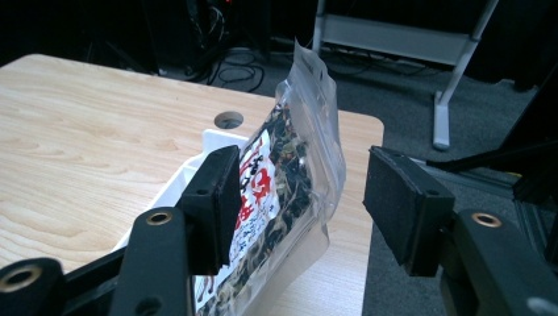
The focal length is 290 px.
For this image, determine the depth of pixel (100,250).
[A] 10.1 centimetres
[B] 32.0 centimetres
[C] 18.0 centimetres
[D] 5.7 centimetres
B
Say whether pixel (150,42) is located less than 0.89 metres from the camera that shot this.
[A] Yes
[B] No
B
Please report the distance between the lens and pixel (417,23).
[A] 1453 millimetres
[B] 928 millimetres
A
